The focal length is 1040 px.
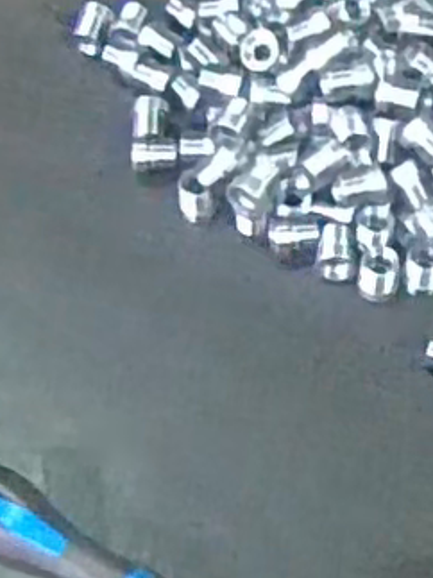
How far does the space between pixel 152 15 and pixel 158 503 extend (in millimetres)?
289

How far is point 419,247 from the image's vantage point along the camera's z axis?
0.51 metres

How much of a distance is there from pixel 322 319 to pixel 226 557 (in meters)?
0.13

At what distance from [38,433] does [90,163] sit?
6.11 inches

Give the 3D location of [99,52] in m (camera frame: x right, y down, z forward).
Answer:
(-0.065, -0.132, 0.595)

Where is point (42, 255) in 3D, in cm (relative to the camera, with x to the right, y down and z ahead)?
(-8.8, -1.7, 54.0)

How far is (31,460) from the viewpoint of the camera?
1.571 ft

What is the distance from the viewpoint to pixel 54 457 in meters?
0.48

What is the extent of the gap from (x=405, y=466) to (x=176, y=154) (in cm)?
20.2

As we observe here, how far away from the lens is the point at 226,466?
47.1 cm

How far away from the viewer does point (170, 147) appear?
549 mm

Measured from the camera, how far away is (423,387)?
483 mm

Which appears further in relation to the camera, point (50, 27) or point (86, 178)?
point (50, 27)

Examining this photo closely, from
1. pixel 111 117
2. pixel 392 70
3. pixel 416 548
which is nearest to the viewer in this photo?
pixel 416 548

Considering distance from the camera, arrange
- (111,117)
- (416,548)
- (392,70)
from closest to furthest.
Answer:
1. (416,548)
2. (392,70)
3. (111,117)

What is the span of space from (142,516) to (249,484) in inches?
1.94

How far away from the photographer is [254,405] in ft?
1.60

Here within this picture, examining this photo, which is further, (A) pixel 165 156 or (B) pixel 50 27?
(B) pixel 50 27

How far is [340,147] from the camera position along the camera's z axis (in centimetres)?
51.6

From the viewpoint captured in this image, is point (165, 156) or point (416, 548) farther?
point (165, 156)

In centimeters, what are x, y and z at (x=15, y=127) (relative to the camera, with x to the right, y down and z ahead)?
(-10.8, -8.7, 58.1)

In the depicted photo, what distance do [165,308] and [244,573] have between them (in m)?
0.14

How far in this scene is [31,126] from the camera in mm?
582
